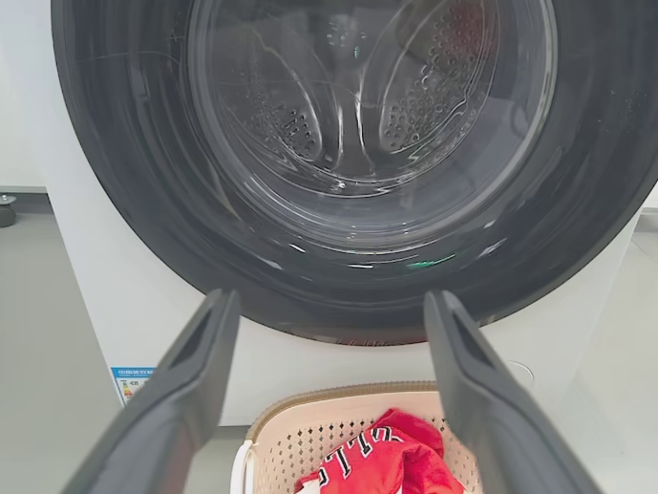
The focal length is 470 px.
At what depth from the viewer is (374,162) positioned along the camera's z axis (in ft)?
1.526

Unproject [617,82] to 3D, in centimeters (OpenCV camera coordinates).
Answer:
(22.3, -12.6, 34.4)

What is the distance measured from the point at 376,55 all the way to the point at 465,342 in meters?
0.378

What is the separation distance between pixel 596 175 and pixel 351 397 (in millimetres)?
331

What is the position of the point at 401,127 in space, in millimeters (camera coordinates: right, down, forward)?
(71, -114, 446)

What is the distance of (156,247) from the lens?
0.429 m

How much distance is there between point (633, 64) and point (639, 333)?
666mm

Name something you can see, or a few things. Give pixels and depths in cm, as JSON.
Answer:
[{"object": "shiny drum", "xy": [436, 73], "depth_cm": 41.3}]

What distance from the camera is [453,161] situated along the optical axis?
0.455 m

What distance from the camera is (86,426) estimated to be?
64.2 cm

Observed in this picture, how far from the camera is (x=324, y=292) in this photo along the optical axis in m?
0.454

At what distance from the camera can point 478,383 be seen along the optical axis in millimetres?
71

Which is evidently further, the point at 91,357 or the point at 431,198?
the point at 91,357

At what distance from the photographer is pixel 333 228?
1.554 ft

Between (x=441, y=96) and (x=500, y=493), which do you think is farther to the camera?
(x=441, y=96)

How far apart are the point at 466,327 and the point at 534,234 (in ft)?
1.217

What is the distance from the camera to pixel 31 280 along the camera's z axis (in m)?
0.907

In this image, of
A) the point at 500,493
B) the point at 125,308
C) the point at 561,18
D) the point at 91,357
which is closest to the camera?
the point at 500,493
